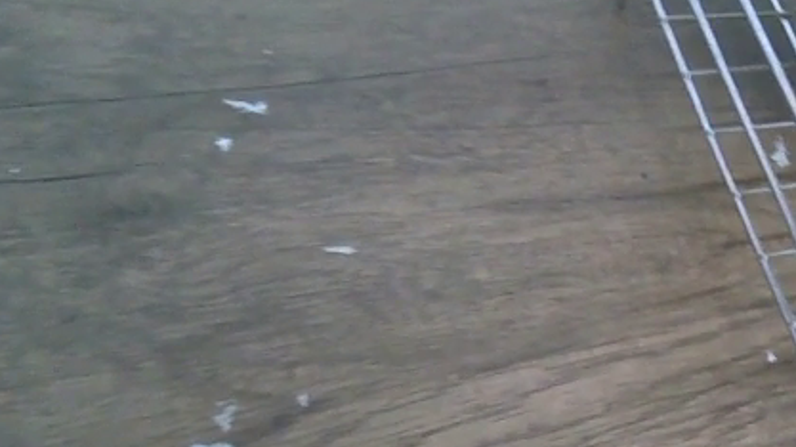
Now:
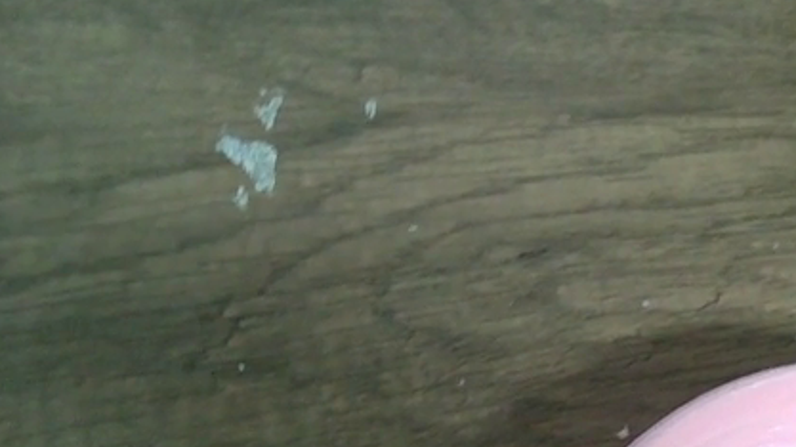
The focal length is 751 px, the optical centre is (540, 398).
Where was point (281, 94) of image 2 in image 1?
[234, 402]
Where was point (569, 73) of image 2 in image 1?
[455, 340]
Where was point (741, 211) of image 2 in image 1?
[604, 424]
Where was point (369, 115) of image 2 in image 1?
[302, 405]
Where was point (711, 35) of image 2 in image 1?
[565, 286]
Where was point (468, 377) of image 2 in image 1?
out of view
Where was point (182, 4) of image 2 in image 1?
[154, 347]
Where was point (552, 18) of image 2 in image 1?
[437, 299]
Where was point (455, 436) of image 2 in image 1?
out of view
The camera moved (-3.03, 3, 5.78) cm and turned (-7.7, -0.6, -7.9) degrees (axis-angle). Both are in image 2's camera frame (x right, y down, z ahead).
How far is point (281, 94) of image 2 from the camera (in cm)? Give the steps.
Same point in image 1: (234, 402)
Lens distortion: small
Without the rotation = (234, 402) rotated by (7.7, 0.6, 7.9) degrees = (249, 259)
Disparity in y = 259 - 94 = 165 px
Pixels from centre = 259 - 398 = -139 px
Depth = (focal length · move down - pixels from centre · move ahead) / disparity = (751 · 3 - (-139) · 5.78) / 165 = (2253 - (-803.42)) / 165 = 3056.42 / 165 = 18.5 cm
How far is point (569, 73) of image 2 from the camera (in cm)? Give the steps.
Same point in image 1: (455, 340)
Lens distortion: small
Without the rotation = (455, 340) rotated by (7.7, 0.6, 7.9) degrees = (477, 226)
Disparity in y = 226 - 73 = 153 px
Pixels from centre = 226 - 398 = -172 px
Depth = (focal length · move down - pixels from centre · move ahead) / disparity = (751 · 3 - (-172) · 5.78) / 153 = (2253 - (-994.16)) / 153 = 3247.16 / 153 = 21.2 cm
